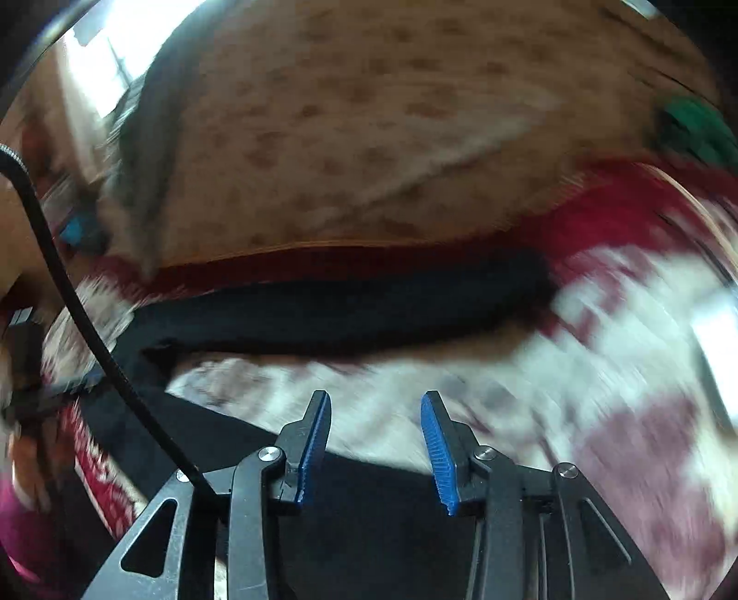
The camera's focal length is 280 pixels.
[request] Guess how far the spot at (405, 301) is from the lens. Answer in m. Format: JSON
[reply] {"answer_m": 0.26}
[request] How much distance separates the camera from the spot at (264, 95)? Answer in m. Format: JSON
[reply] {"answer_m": 0.31}
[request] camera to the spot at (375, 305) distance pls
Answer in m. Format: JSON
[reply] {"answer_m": 0.27}
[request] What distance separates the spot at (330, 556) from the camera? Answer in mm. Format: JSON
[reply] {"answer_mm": 143}
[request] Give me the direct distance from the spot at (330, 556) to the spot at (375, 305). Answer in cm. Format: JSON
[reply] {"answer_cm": 22}
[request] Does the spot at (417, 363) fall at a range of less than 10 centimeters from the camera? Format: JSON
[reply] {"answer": false}
